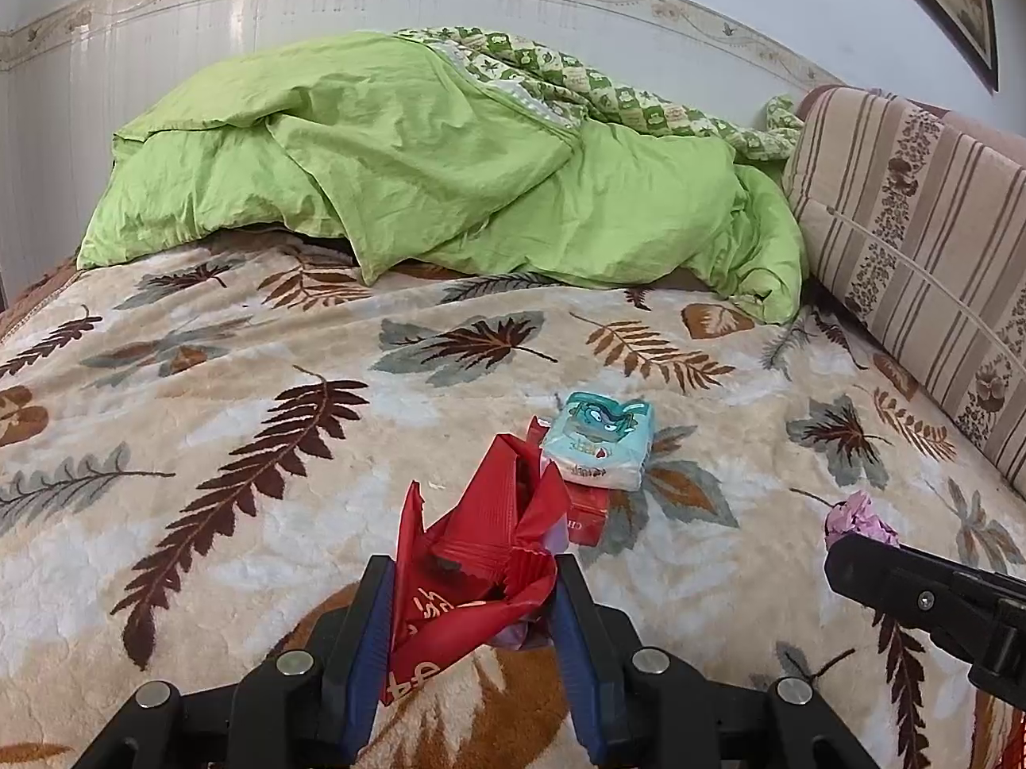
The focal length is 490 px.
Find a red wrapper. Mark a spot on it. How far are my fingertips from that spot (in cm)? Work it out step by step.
Where the fingertips would meet: at (472, 570), depth ≈ 13.1 cm
Red wrapper: at (472, 574), depth ≈ 11.4 cm
Forward = object depth - fingertip depth = 11.4 - 13.1 = -1.7 cm
Right of the fingertips ≈ 0.0 cm
Down from the fingertips ≈ -0.3 cm
Straight-line distance = √(forward² + right² + down²) = √((-1.7)² + 0.0² + (-0.3)²) = 1.7 cm
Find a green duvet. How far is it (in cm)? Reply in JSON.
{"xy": [455, 148], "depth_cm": 51.0}
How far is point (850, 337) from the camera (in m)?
0.62
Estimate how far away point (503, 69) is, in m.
0.55
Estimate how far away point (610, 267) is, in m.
0.59
